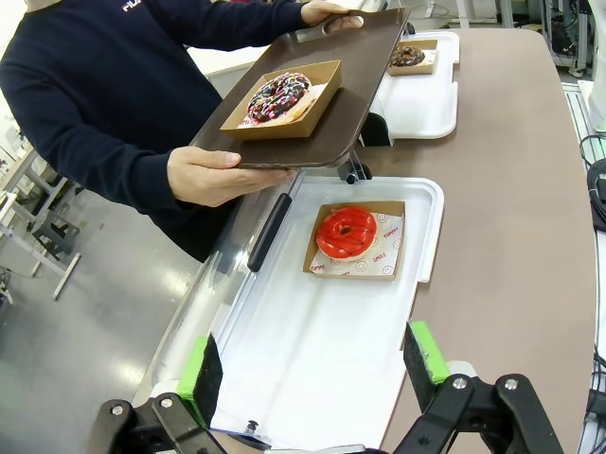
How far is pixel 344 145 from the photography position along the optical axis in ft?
1.165

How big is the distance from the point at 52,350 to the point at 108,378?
2.770 feet

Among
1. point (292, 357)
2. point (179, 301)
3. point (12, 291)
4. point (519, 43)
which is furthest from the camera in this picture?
point (12, 291)

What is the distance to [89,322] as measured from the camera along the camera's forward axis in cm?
207.7

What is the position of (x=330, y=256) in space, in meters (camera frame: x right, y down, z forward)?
(0.043, 0.038, 0.510)

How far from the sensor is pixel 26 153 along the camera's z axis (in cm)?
246.0

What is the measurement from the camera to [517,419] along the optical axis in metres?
0.069

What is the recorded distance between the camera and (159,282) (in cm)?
202.5

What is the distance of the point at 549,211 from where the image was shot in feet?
1.421

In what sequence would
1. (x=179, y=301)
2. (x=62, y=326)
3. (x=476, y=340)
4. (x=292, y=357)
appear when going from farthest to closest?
(x=62, y=326)
(x=179, y=301)
(x=292, y=357)
(x=476, y=340)

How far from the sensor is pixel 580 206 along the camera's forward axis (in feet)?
1.350

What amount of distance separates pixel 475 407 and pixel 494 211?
0.472 metres

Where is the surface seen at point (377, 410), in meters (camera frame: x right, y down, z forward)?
(0.092, 0.219, 0.371)

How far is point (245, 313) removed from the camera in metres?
0.533

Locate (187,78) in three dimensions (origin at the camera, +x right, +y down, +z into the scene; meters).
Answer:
(-0.241, -0.322, 0.647)

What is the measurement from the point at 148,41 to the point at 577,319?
85.1cm

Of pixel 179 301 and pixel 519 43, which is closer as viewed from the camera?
pixel 519 43

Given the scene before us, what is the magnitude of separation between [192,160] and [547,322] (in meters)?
0.497

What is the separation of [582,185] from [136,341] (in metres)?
2.139

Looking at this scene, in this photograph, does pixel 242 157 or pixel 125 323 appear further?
pixel 125 323

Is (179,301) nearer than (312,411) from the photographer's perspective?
No

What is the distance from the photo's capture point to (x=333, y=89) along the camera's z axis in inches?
16.80

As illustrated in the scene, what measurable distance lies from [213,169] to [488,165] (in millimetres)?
449
